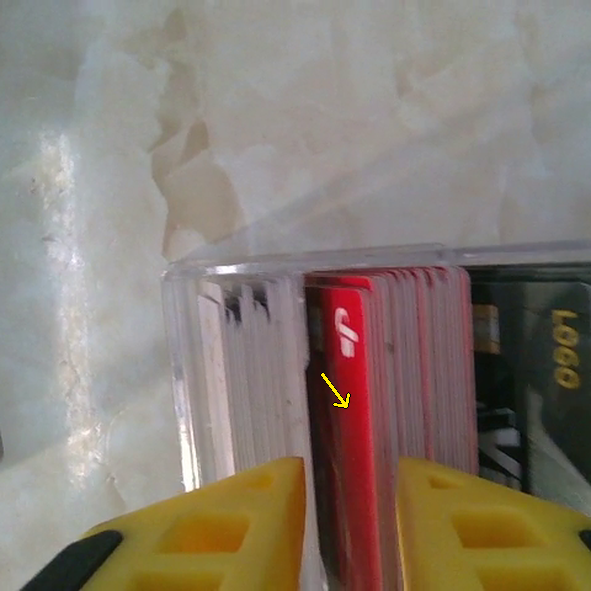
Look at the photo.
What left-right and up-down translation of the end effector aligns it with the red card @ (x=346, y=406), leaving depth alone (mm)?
Slide 1 mm to the left and 7 mm up.
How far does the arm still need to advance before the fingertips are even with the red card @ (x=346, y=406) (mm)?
The red card @ (x=346, y=406) is 14 mm ahead.
